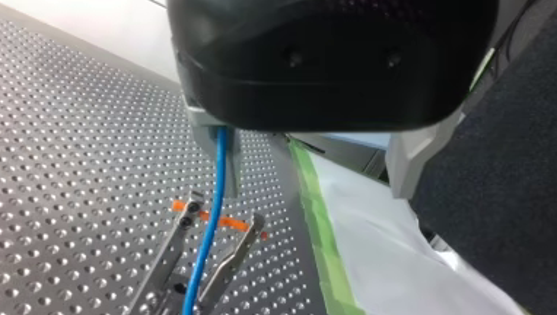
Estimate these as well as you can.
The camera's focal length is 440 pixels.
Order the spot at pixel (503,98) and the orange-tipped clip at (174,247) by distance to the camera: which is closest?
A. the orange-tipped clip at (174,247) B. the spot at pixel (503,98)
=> A. the orange-tipped clip at (174,247)
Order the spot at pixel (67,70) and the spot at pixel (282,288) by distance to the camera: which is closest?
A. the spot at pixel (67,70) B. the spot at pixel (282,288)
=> B. the spot at pixel (282,288)
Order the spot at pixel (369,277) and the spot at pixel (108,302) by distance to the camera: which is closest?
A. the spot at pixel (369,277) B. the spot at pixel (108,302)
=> B. the spot at pixel (108,302)
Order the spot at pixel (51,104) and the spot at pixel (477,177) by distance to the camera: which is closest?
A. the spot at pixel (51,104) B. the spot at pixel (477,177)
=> A. the spot at pixel (51,104)
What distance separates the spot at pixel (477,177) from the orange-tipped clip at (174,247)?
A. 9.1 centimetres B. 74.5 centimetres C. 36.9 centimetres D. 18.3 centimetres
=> B. 74.5 centimetres
